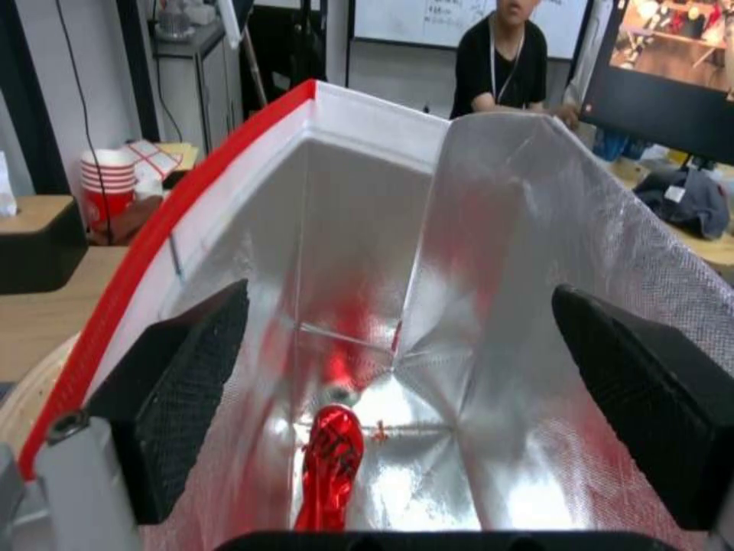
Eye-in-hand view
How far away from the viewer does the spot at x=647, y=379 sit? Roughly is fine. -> approx. 8 centimetres
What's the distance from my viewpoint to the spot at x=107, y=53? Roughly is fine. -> approx. 98 centimetres
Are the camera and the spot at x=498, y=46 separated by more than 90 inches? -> no
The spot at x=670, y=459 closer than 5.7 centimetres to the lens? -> no
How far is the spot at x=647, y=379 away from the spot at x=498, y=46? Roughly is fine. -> approx. 183 centimetres
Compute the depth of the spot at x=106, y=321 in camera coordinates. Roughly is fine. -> approx. 12 centimetres
